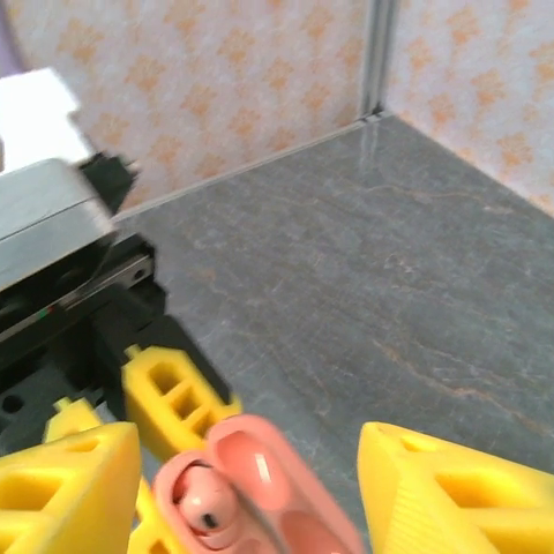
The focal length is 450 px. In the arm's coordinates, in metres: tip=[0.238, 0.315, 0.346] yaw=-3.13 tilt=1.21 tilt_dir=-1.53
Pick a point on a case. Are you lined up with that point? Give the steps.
Case: pixel (255, 485)
Spot straight below the gripper: (264, 511)
Gap right in the picture ≈ -0.002 m
Gap up in the picture ≈ 0.006 m
Picture right, in the arm's axes = (cos(yaw), sin(yaw)) = (cos(-3.13), sin(-3.13)) = (-1.000, -0.012)
Picture up, in the arm's axes = (-sin(yaw), cos(yaw)) = (0.012, -1.000)
Move = gap right × picture right + gap up × picture up = -0.002 × (-1.000, -0.012) + 0.006 × (0.012, -1.000) = (0.002, -0.006) m
Target = tip + move = (0.238, 0.315) + (0.002, -0.006) = (0.240, 0.309) m
Length of the move = √(0.002² + (-0.006)²) = 0.006 m
Lined up (within 0.02 m)? 0.006 < 0.02, so yes
